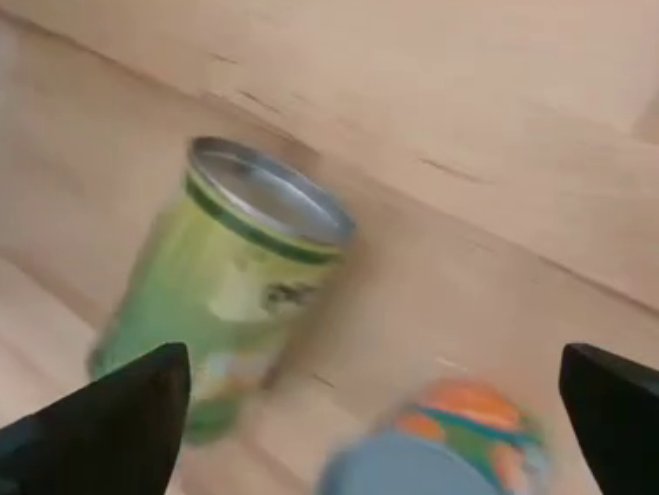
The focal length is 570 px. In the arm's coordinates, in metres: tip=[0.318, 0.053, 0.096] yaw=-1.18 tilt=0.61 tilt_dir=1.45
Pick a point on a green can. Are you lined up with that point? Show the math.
Green can: at (248, 243)
Spot straight below the gripper: (517, 302)
Offset right in the picture: about -0.067 m
Offset up in the picture: about 0.021 m
Picture right, in the arm's axes = (cos(yaw), sin(yaw)) = (cos(-1.18), sin(-1.18)) = (0.381, -0.925)
Picture up, in the arm's axes = (-sin(yaw), cos(yaw)) = (0.925, 0.381)
Move = offset right * picture right + offset up * picture up = -0.067 * (0.381, -0.925) + 0.021 * (0.925, 0.381) = (-0.006, 0.070) m
Goal = tip + move = (0.318, 0.053) + (-0.006, 0.070) = (0.312, 0.123) m
Length of the move = sqrt((-0.006)^2 + 0.070^2) = 0.070 m
Lined up (within 0.02 m)? 0.070 >= 0.02, so no
